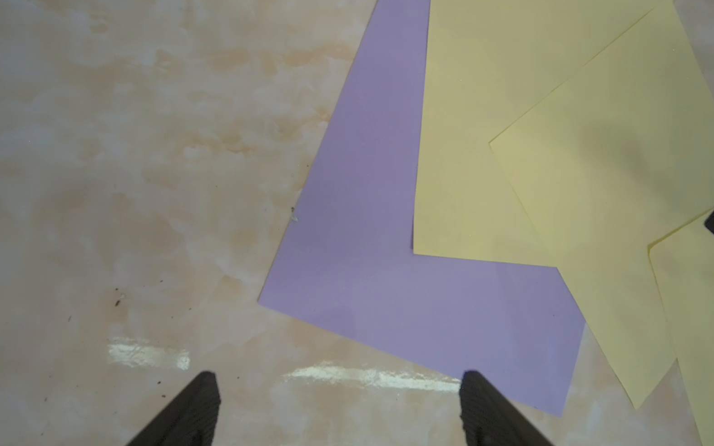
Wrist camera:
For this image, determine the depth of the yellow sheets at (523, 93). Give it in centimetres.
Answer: Around 19.3 centimetres
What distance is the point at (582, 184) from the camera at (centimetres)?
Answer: Around 20.5 centimetres
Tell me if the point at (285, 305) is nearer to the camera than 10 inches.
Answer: Yes
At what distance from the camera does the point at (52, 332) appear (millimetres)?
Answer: Around 118 millimetres
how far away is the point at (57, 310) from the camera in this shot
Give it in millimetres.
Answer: Around 119 millimetres
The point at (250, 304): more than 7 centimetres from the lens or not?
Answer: Yes
